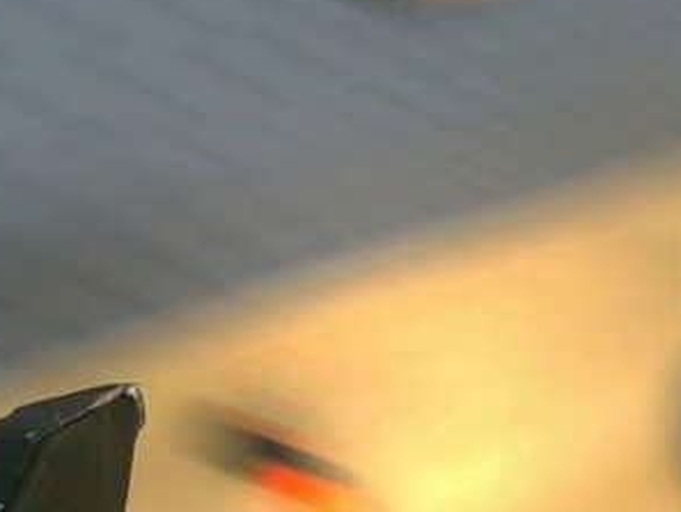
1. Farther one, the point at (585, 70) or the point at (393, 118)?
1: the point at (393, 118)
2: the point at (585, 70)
2
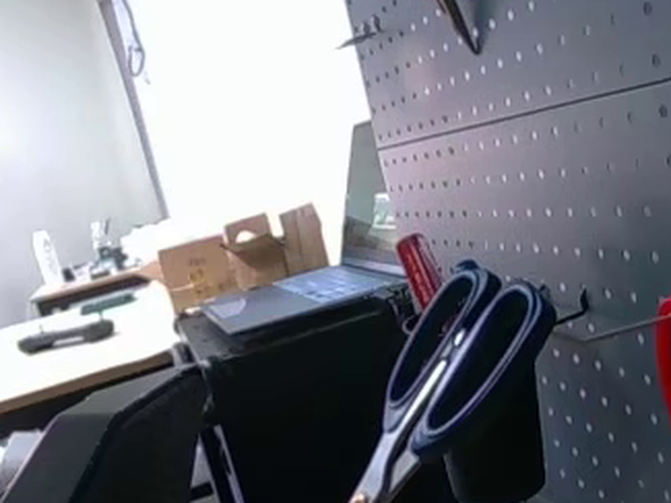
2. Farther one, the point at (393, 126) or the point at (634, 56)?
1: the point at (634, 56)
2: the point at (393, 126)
2
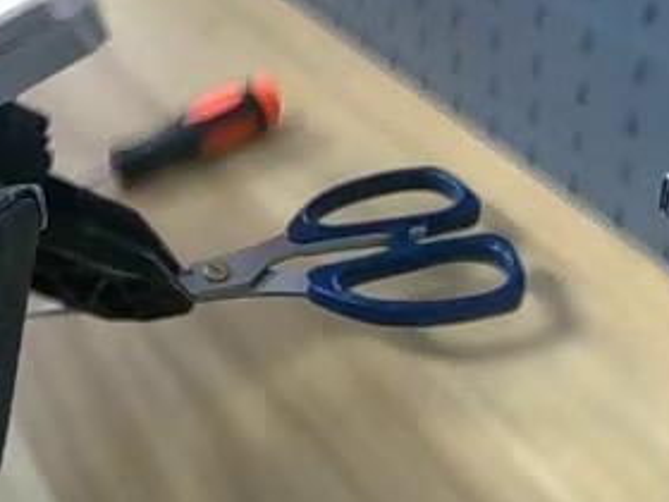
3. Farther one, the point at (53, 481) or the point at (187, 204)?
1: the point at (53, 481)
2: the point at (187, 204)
2
